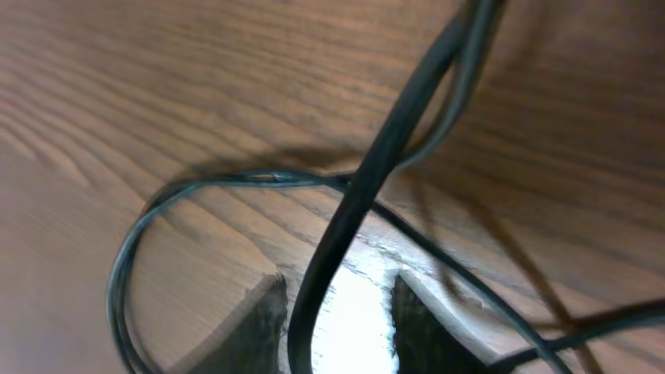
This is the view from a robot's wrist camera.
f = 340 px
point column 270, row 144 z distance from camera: 16.2 cm
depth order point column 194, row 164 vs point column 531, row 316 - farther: point column 194, row 164
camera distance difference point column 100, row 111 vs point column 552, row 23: 9.6 cm
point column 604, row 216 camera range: 11.2 cm
